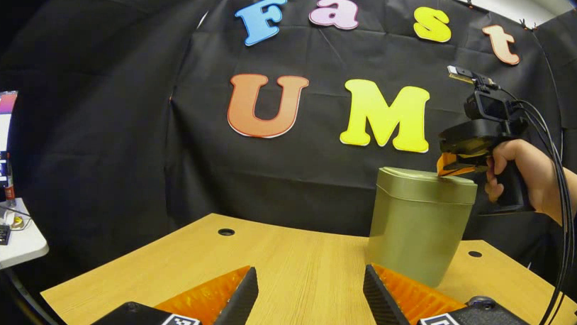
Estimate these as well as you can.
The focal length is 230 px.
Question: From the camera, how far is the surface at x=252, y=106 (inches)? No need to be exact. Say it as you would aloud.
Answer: thirty-one inches

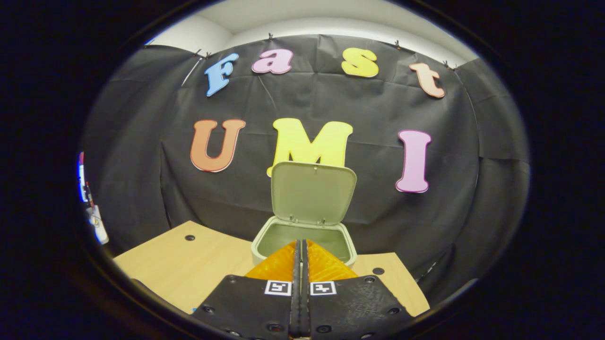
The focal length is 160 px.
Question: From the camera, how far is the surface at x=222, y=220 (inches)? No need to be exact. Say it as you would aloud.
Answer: twenty-five inches

